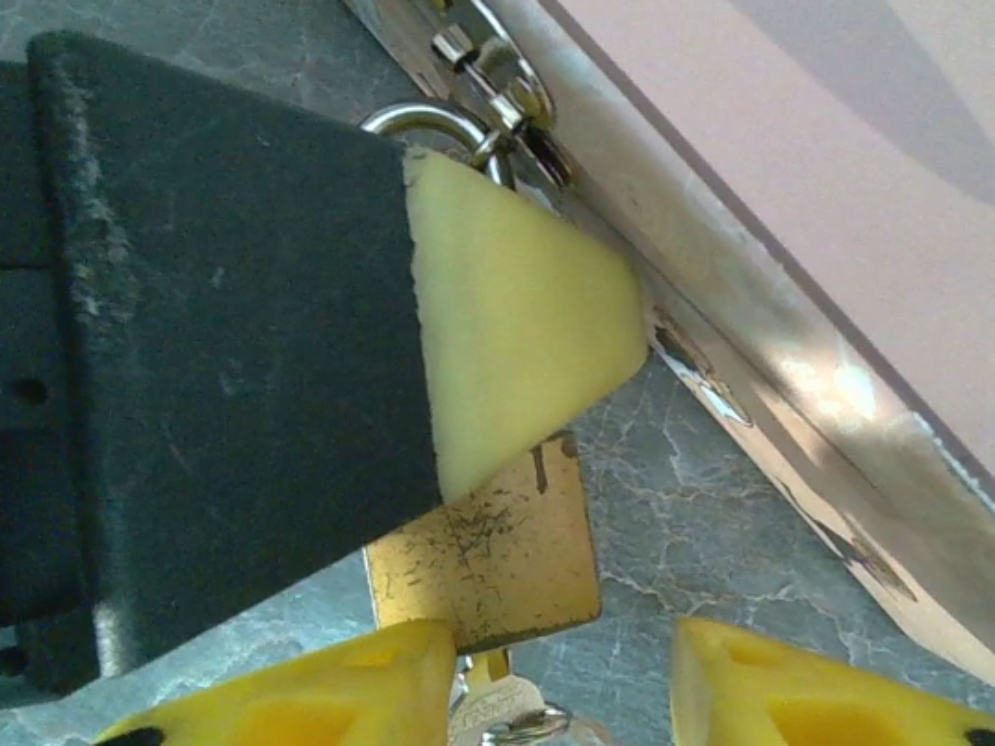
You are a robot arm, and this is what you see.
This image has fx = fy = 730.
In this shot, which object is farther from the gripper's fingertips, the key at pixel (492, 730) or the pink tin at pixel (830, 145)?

the pink tin

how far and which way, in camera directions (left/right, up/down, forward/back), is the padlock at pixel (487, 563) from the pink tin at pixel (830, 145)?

1.4 in to the left, then 1.8 in down, then 0.8 in forward

